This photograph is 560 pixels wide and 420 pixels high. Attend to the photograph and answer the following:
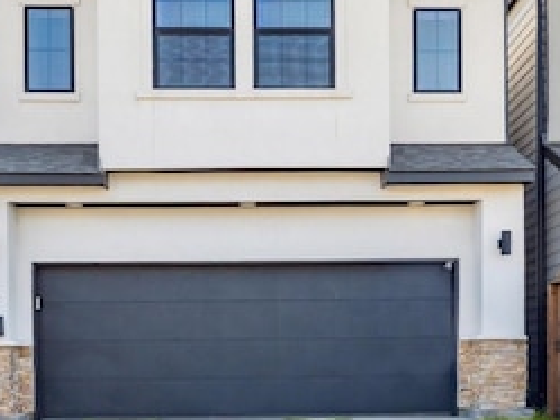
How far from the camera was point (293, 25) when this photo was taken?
11.8m

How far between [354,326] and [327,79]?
3.18 m

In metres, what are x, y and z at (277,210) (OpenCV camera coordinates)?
(-0.03, -0.01, 12.31)

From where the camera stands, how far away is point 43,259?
12.2 metres

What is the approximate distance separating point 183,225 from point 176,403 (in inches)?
88.0

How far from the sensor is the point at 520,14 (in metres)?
14.8

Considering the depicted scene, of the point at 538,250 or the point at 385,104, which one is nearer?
the point at 385,104

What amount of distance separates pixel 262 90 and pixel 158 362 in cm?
369

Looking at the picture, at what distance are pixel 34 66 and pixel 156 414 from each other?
4726mm

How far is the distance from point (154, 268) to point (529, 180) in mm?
4848

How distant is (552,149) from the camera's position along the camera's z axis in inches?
509

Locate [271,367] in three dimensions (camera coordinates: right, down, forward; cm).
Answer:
(-11, 199, 1232)

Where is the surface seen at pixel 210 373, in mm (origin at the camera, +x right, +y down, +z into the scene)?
(-882, 2067, 12283)

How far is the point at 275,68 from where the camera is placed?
11779mm

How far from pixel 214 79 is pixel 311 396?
4.18m

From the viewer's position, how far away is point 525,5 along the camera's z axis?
14.5 metres

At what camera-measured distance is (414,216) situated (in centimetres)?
1242

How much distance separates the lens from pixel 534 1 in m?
13.7

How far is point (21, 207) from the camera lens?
12128mm
